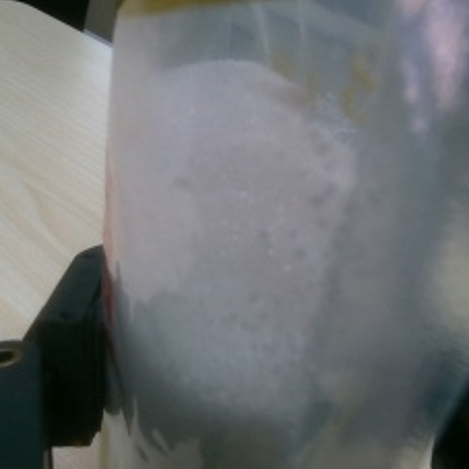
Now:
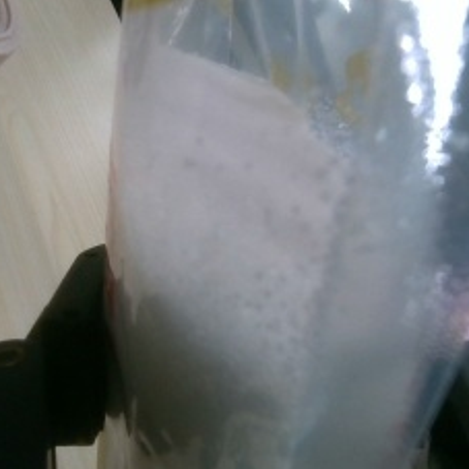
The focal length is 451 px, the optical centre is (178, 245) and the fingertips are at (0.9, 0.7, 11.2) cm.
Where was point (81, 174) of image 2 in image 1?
[68, 159]
